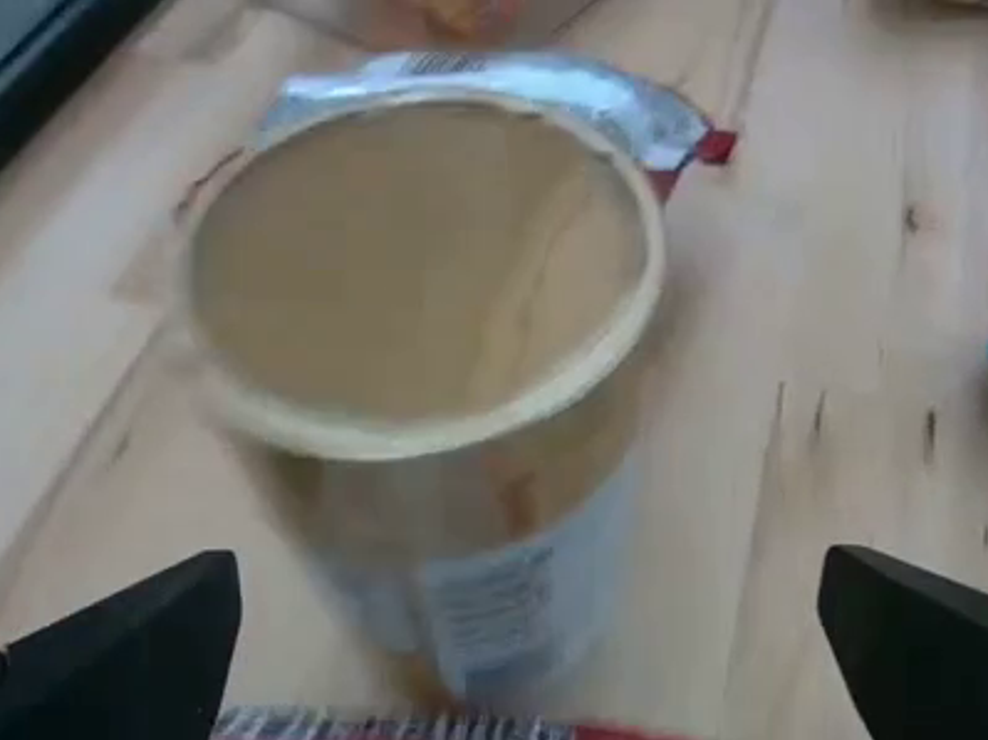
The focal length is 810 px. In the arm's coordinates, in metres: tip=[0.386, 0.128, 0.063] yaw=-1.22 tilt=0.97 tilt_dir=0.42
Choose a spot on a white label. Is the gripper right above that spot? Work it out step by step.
White label: pixel (518, 600)
Spot straight below the gripper: (544, 586)
Error right in the picture ≈ -0.004 m
Error up in the picture ≈ -0.001 m
Picture right, in the arm's axes = (cos(yaw), sin(yaw)) = (cos(-1.22), sin(-1.22)) = (0.344, -0.939)
Picture up, in the arm's axes = (-sin(yaw), cos(yaw)) = (0.939, 0.344)
Move = error right × picture right + error up × picture up = -0.004 × (0.344, -0.939) + (-0.001) × (0.939, 0.344) = (-0.002, 0.003) m
New position = tip + move = (0.386, 0.128) + (-0.002, 0.003) = (0.384, 0.131) m
Distance to move = √((-0.002)² + 0.003²) = 0.004 m
Lined up (within 0.02 m)? 0.004 < 0.02, so yes
